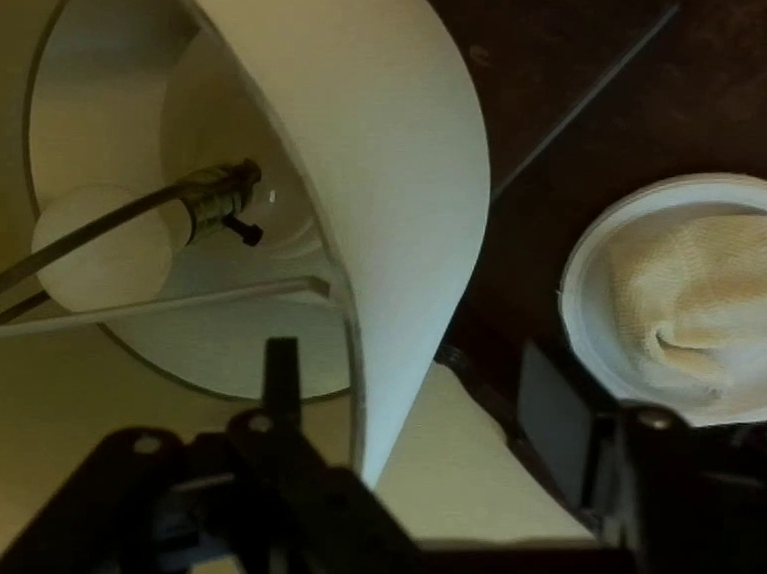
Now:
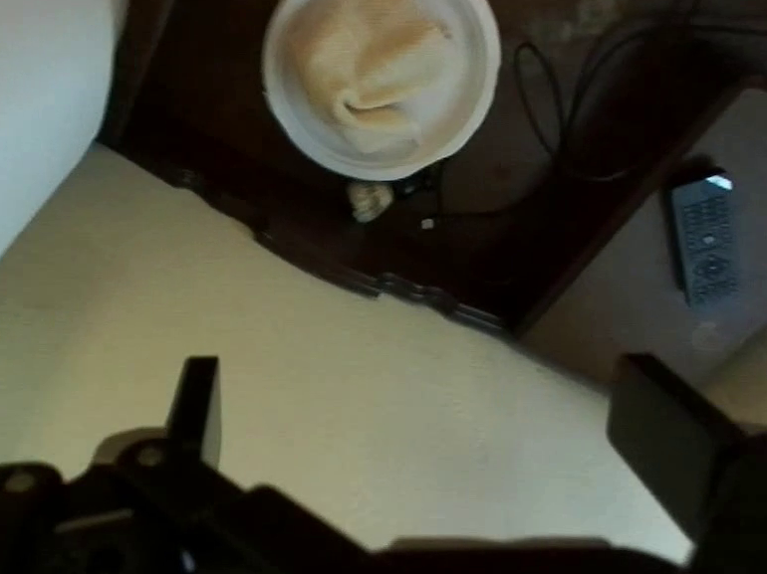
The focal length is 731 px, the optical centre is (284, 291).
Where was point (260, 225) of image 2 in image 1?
[515, 431]
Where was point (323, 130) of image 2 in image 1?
[614, 353]
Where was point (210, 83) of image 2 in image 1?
[500, 264]
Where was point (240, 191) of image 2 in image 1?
[502, 387]
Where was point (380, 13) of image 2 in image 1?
[726, 251]
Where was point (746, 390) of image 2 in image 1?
out of view
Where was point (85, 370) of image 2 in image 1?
hidden
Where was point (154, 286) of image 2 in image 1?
[400, 474]
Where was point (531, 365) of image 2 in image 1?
out of view
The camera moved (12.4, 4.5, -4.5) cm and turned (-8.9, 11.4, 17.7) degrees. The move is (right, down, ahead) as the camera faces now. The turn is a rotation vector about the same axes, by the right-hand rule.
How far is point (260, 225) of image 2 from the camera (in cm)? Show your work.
Match in image 1: (515, 431)
Lens distortion: small
Corrected for the turn = (515, 431) rotated by (8.9, -11.4, -17.7) degrees = (375, 263)
Shift in x = 375 − 260 = 115 px
Pixels from centre = 375 − 284 = 91 px
Depth = (focal length × move right − pixels from centre × move ahead) ÷ shift = (731 × 12.4 − 91 × (-4.5)) ÷ 115 = (9064.4 − (-409.5)) ÷ 115 = 9473.9 ÷ 115 = 82.4 cm
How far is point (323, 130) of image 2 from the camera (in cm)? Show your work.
Match in image 1: (614, 353)
Lens distortion: small
Corrected for the turn = (614, 353) rotated by (8.9, -11.4, -17.7) degrees = (441, 164)
Shift in x = 441 − 323 = 118 px
Pixels from centre = 441 − 284 = 157 px
Depth = (focal length × move right − pixels from centre × move ahead) ÷ shift = (731 × 12.4 − 157 × (-4.5)) ÷ 118 = (9064.4 − (-706.5)) ÷ 118 = 9770.9 ÷ 118 = 82.8 cm
